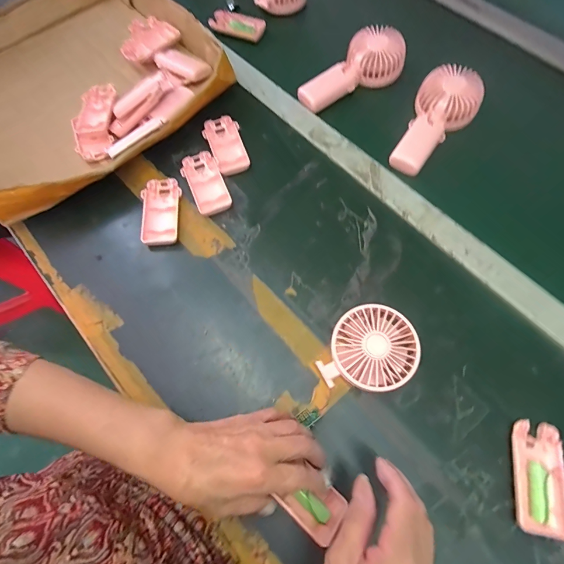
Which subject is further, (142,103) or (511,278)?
(142,103)

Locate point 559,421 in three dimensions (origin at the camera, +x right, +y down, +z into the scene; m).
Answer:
(0.285, 0.143, 0.355)

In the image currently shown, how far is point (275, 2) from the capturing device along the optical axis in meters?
0.624

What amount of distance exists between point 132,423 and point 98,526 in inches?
2.72

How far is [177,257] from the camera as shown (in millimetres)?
445

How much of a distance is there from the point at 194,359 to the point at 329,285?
7.15 inches

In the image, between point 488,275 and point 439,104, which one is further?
point 439,104

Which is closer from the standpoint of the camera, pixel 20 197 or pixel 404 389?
pixel 404 389

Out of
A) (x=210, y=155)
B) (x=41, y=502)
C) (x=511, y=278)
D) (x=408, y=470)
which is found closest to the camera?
(x=41, y=502)

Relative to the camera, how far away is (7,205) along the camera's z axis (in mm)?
422

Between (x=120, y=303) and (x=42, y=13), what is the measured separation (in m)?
0.591

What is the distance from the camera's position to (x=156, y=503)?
347 millimetres

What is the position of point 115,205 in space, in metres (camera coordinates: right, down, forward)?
(-0.232, -0.107, 0.481)

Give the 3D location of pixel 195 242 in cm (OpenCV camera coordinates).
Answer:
(-11.3, -5.2, 45.2)

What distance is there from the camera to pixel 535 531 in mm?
317

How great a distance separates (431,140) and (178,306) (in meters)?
0.413

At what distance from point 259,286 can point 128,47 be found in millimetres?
479

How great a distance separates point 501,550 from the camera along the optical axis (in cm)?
32.0

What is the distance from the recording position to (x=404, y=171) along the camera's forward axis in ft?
1.607

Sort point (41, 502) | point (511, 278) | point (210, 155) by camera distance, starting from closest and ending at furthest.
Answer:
point (41, 502) < point (511, 278) < point (210, 155)

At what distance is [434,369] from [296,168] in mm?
320

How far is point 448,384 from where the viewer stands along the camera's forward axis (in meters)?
0.379

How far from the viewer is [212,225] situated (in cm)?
45.8
